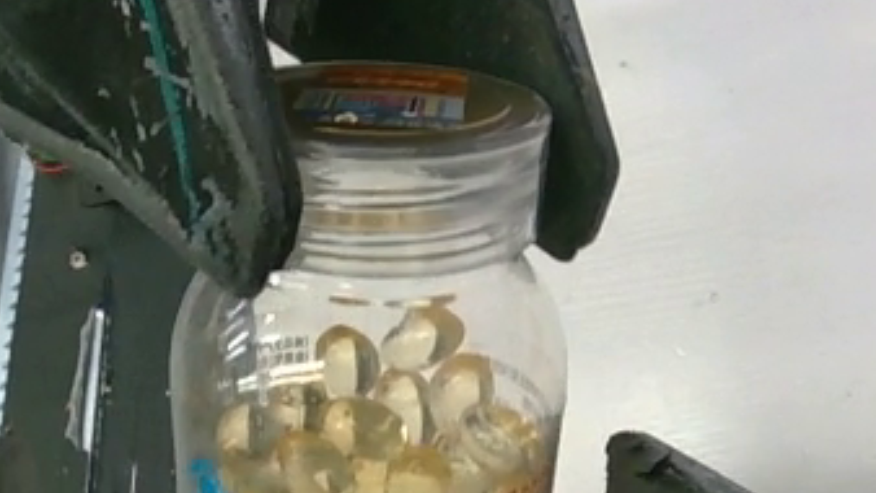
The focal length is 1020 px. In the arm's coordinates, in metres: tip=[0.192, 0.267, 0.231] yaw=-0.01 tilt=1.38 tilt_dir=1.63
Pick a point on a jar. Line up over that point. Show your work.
Jar: pixel (364, 411)
Spot straight below the gripper: (319, 452)
Error right in the picture ≈ 0.017 m
Error up in the picture ≈ -0.009 m (as if seen from straight overhead; perspective puts the point's pixel above the landing spot)
Picture right, in the arm's axes = (cos(yaw), sin(yaw)) = (cos(-0.01), sin(-0.01)) = (1.000, -0.010)
Picture up, in the arm's axes = (-sin(yaw), cos(yaw)) = (0.010, 1.000)
Move = error right * picture right + error up * picture up = 0.017 * (1.000, -0.010) + (-0.009) * (0.010, 1.000) = (0.017, -0.009) m
Target = tip + move = (0.192, 0.267) + (0.017, -0.009) = (0.209, 0.258) m
Length of the move = sqrt(0.017^2 + (-0.009)^2) = 0.019 m
Lined up before the move (within 0.02 m)? 0.019 < 0.02, so yes
